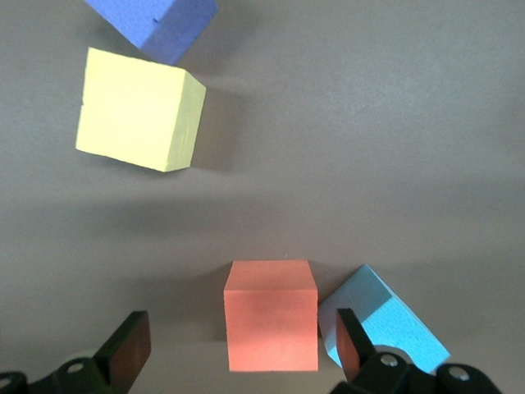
Query: If a robot misplaced the blue block near (385, 322) onto the yellow block near (140, 109)'s location, which direction in the image fixes it, left or right?
Result: right
Query: Which way in the image should the yellow block near (140, 109) be dragged so it ends up nearer the blue block near (385, 322), left or right?
Result: right
Query: Suppose the wrist-camera picture is spun 180 degrees. Of the purple block near (152, 23) or the yellow block near (140, 109), which ends up closer to the image's top?
Result: the yellow block
Query: If the photo were rotated 180 degrees, which side would the purple block near (152, 23) end up on, right or left?
Result: right
Query: Scanning the photo from top to bottom, do you reach the blue block near (385, 322) before the yellow block near (140, 109)?
Result: no
